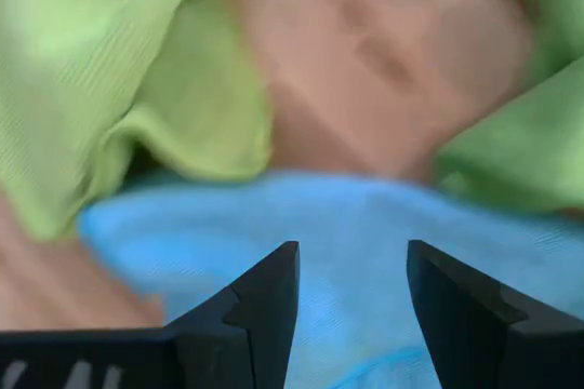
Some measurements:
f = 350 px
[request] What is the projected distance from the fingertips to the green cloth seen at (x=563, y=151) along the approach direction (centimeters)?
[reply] 2
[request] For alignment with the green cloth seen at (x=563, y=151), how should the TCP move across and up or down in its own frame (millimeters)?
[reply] right by 73, up by 28
